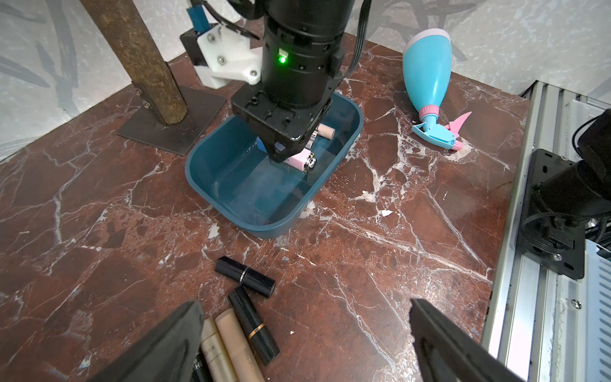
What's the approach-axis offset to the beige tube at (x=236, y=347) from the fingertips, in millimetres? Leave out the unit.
66
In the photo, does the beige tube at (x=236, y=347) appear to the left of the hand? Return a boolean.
True
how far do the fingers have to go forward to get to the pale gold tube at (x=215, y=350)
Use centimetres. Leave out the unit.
6.4
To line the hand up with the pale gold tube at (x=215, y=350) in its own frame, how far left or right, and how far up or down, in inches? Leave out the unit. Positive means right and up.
(-3.6, -5.9)
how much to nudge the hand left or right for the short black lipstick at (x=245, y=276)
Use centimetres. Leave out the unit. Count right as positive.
-7.0
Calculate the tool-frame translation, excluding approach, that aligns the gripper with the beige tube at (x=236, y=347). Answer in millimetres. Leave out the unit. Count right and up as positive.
(-70, -149)
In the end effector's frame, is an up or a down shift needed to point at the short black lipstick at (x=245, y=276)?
down
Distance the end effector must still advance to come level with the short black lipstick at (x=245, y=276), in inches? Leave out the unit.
4.8
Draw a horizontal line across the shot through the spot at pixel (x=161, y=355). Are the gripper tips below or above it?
Above
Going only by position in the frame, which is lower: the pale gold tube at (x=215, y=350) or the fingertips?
The pale gold tube at (x=215, y=350)
